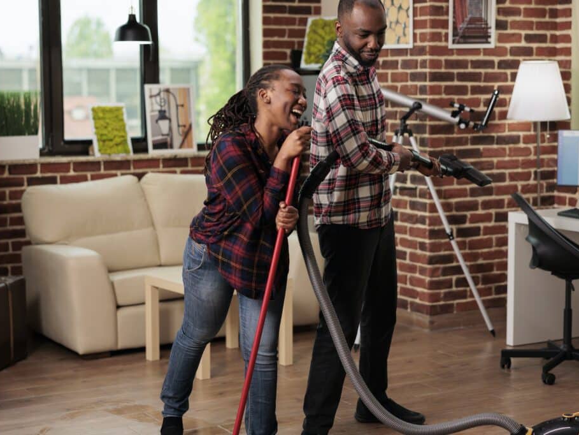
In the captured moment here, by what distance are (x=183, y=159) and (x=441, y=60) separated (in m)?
1.79

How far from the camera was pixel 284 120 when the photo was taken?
10.1 ft

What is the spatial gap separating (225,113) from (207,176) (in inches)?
8.5

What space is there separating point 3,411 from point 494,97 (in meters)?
2.97

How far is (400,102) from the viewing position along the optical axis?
5.39 meters

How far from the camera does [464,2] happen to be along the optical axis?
5.50m

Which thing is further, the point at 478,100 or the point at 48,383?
the point at 478,100

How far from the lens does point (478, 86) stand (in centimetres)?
566

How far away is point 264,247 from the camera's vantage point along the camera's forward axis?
3.12 m

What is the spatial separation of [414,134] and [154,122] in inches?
67.4

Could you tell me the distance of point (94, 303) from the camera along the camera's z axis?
16.4ft

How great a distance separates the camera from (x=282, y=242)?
3107mm

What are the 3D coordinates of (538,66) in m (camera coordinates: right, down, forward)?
(1.36, -0.82, 5.37)

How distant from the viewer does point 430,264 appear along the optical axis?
18.4 ft

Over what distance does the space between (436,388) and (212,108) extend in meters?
2.87

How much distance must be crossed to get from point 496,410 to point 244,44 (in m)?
3.41

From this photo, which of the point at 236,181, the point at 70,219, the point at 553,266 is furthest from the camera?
the point at 70,219

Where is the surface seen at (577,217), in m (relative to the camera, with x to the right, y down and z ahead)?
(1.42, 0.00, 4.86)

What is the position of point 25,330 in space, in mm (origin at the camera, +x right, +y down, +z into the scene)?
(-1366, 586, 5057)

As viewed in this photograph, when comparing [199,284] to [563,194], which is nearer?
[199,284]

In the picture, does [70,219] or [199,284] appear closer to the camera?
[199,284]

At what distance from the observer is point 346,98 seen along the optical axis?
329 cm

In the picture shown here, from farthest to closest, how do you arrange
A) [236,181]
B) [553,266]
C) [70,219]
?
[70,219] → [553,266] → [236,181]
